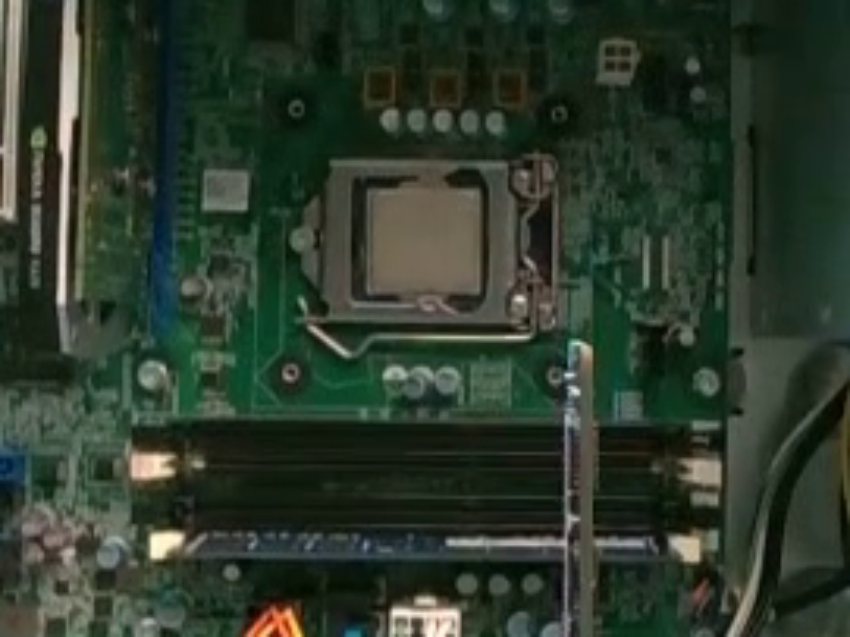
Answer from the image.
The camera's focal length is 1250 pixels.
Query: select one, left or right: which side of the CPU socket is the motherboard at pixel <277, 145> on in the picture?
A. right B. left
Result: B
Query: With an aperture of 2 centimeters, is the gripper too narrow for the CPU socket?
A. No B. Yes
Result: B
